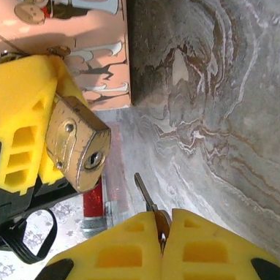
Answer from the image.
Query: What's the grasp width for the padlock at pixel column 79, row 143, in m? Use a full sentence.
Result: The padlock at pixel column 79, row 143 is approximately 0.026m in width.
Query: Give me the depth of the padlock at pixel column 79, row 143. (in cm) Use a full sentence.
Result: The depth of the padlock at pixel column 79, row 143 is 9.9cm.
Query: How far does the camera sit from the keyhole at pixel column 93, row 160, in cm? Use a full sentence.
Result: From where the picture was taken, the keyhole at pixel column 93, row 160 is about 10.4cm away.
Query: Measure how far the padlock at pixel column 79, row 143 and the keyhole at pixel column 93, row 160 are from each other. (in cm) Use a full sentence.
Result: A string stretched from the padlock at pixel column 79, row 143 to the keyhole at pixel column 93, row 160 would measure 0.9cm.
